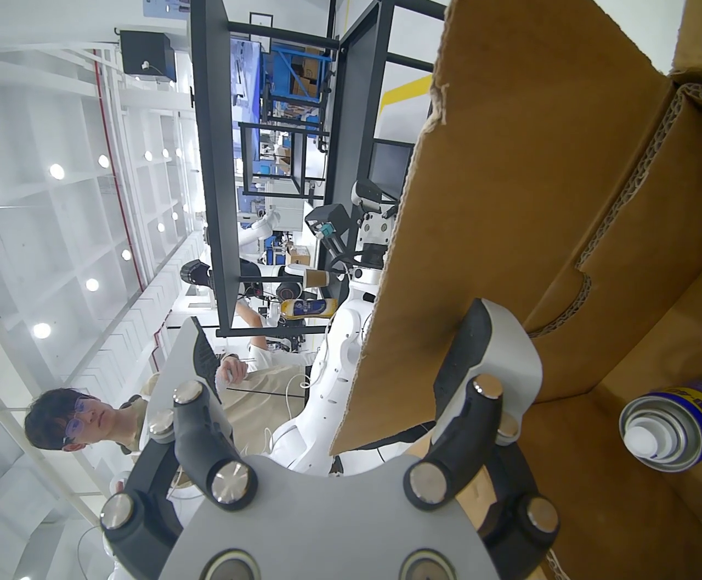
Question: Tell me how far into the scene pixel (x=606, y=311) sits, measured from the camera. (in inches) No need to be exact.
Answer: 6 in or so.

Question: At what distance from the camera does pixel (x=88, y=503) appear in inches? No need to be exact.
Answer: 121 in or so.

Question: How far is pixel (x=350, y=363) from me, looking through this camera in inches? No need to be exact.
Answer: Somewhere near 16 in.

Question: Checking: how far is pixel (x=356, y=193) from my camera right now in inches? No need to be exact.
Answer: About 17 in.

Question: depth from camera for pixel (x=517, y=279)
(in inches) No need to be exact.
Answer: 5 in or so.

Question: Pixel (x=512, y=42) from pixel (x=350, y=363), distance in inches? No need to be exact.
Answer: Around 15 in.

